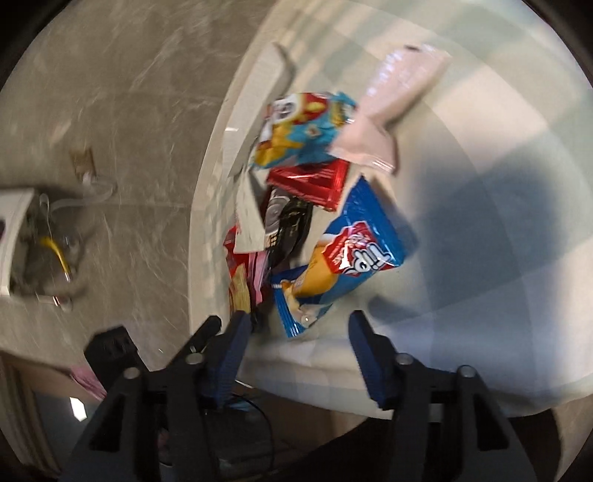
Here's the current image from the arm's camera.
Comparing pixel (x=184, y=295) with pixel (x=311, y=302), the nearer to the camera is pixel (x=311, y=302).
In this photo, of pixel (x=155, y=261) and pixel (x=430, y=232), the one closer to the camera is pixel (x=430, y=232).
The range from the camera to pixel (x=450, y=354) is 0.099 m.
The direct distance between pixel (x=430, y=232) and pixel (x=450, y=354) works out to 0.072 m.
